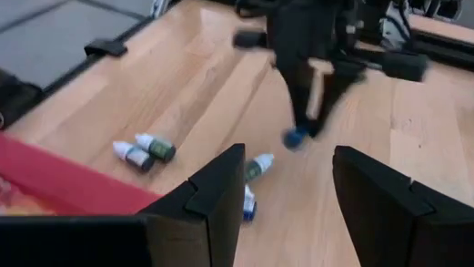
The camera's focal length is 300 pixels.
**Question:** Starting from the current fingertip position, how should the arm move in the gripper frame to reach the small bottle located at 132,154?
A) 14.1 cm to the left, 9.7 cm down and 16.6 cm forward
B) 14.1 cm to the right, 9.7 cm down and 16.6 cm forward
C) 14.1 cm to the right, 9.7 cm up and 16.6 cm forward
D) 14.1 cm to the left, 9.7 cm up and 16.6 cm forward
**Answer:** A

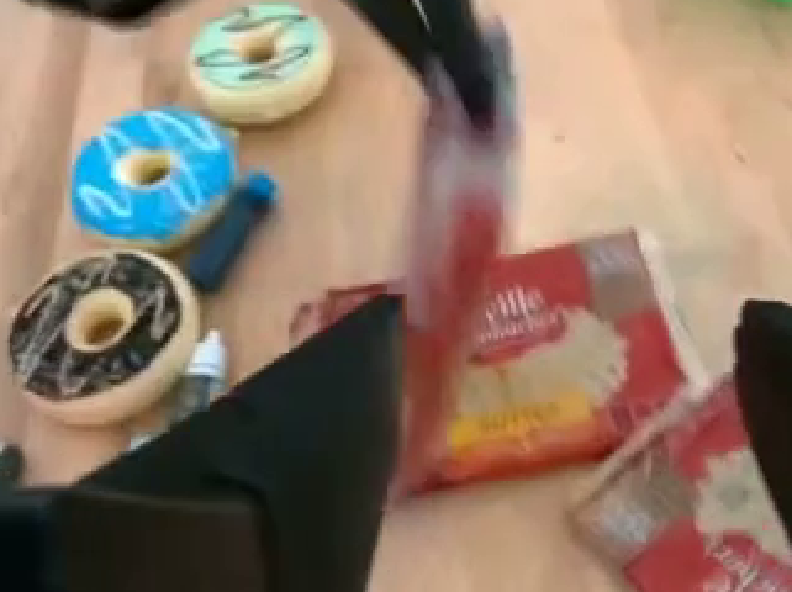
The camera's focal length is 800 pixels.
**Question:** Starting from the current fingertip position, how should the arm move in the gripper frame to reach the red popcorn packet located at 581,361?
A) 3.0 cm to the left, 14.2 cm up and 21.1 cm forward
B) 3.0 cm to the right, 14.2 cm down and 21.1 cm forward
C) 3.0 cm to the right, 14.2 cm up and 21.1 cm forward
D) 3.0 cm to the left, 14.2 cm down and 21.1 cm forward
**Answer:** B

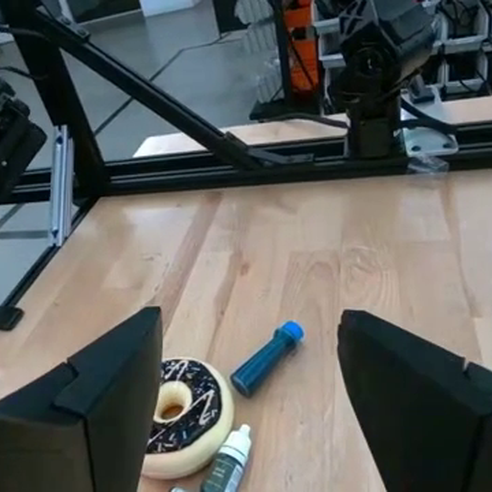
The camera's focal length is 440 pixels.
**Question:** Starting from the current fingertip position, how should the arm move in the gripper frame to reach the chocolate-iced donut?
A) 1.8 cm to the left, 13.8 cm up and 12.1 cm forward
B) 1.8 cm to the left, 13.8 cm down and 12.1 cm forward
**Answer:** B

